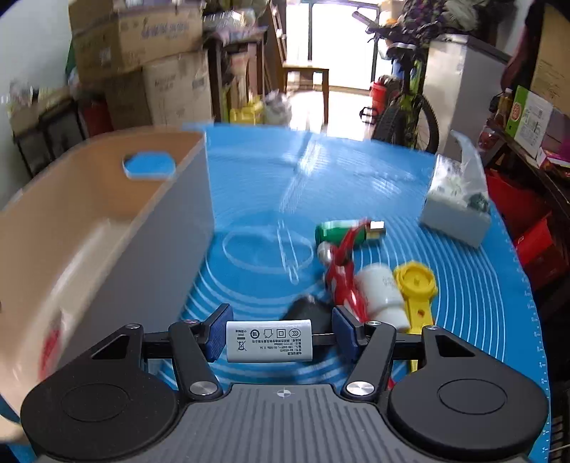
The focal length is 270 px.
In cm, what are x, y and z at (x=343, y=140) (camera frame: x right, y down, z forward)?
(11.4, -21.4, 47.4)

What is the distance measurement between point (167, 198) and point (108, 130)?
3.353 feet

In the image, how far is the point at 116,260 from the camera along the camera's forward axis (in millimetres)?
118

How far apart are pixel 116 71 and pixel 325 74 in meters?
1.385

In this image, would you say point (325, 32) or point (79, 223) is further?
point (325, 32)

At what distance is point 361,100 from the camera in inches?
90.67

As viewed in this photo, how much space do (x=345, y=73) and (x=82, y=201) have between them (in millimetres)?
3012

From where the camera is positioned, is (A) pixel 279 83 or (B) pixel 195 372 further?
(A) pixel 279 83

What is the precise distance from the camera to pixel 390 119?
539mm

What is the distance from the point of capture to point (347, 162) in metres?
0.410

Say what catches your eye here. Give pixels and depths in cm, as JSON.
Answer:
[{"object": "grey charger", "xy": [270, 341], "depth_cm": 11.6}, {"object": "bin", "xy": [107, 228], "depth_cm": 29.9}, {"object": "blue mat", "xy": [356, 185], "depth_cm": 36.3}]

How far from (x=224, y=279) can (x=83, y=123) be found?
0.987 meters

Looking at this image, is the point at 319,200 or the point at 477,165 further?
the point at 319,200

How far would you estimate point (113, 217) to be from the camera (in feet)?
1.001

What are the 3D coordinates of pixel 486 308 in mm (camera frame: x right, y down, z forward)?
(213, 60, 217)

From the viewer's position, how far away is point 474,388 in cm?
4.8

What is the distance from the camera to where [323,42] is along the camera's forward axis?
218.8 centimetres

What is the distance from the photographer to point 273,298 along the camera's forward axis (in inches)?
9.32
